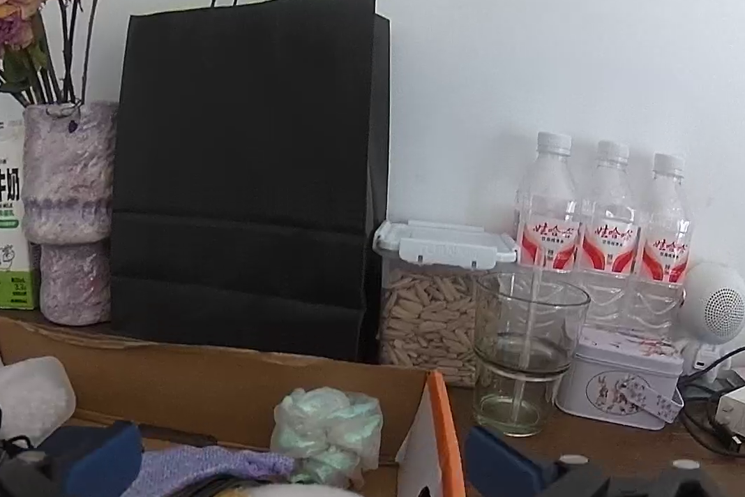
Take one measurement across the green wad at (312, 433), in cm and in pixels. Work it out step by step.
Physical span ≈ 5.9 cm
Endpoints: (273, 429), (380, 442)
Span in pixels = √((380 - 273)² + (442 - 429)²) = 108 px
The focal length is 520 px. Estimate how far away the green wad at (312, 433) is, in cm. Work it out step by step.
Depth = focal length × physical span / span in pixels = 520 × 5.9 / 108 = 28.4 cm
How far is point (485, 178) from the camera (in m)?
0.488
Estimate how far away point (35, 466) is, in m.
0.089
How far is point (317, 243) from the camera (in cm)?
42.9
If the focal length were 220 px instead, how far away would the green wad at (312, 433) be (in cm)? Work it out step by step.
Depth = focal length × physical span / span in pixels = 220 × 5.9 / 108 = 12.0 cm
